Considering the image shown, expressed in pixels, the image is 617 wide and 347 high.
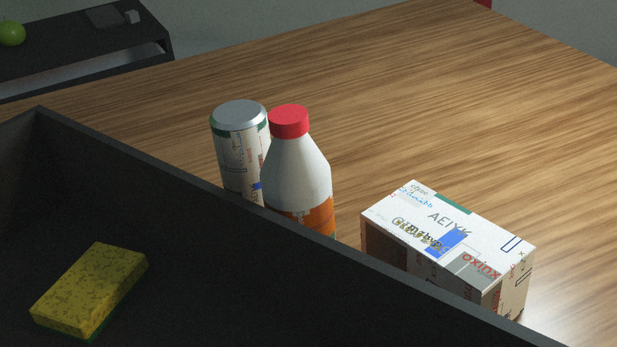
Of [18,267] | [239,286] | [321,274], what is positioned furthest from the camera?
[18,267]

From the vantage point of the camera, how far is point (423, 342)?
38.7 centimetres

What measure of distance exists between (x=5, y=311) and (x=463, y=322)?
417 millimetres

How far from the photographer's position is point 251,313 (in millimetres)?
509

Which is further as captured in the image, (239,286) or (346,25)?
(346,25)

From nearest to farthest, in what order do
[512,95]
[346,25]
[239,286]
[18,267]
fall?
[239,286]
[18,267]
[512,95]
[346,25]

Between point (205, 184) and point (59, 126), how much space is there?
0.679ft

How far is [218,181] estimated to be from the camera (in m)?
0.675

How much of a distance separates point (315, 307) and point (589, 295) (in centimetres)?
23.8

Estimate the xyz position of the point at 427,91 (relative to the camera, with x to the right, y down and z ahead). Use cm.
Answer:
(16.3, -11.2, 80.2)

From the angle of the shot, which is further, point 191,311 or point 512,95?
point 512,95

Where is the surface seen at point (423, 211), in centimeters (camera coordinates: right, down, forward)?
(9.7, 3.2, 49.1)

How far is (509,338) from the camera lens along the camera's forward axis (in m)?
0.333

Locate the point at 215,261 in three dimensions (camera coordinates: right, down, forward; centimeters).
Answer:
(-8.3, 7.9, 51.9)

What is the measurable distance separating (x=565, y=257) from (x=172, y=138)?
0.486 metres

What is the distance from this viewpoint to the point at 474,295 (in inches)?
16.63

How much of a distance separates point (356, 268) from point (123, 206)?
0.294 metres

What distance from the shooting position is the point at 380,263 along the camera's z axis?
0.383 m

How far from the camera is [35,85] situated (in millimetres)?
1459

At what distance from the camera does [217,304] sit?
1.707 ft

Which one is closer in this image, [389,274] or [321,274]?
[389,274]

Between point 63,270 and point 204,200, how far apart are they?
19.9 centimetres

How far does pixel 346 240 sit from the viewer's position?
0.577 metres
